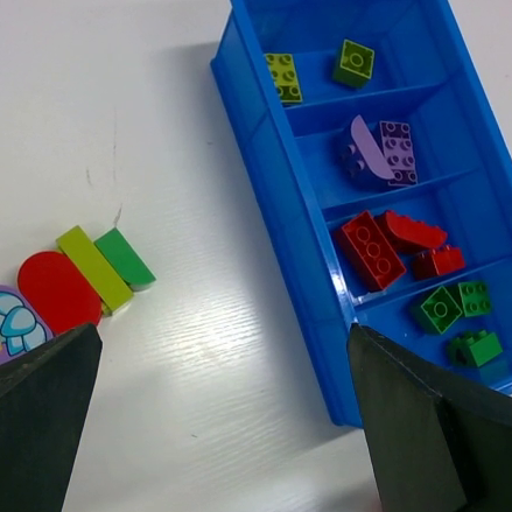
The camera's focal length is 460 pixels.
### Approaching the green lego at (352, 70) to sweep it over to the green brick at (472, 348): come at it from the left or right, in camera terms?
left

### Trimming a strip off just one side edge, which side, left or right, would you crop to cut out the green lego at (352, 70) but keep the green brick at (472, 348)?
left

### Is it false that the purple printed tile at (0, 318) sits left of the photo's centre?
no

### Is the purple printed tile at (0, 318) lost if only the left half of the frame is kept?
no

